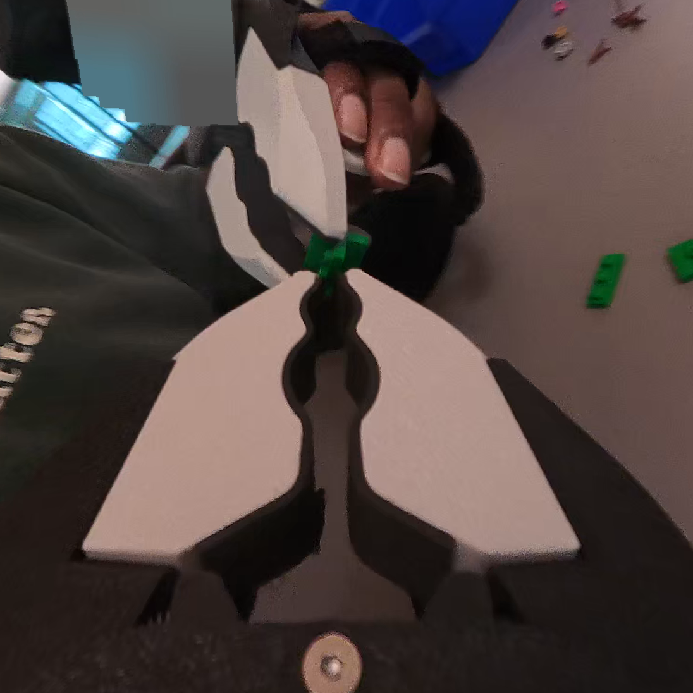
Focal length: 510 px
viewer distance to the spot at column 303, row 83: 145 mm
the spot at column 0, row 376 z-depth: 245 mm
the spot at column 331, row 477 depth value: 265 mm
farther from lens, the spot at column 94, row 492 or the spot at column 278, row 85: the spot at column 278, row 85
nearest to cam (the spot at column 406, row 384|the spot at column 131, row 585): the spot at column 131, row 585
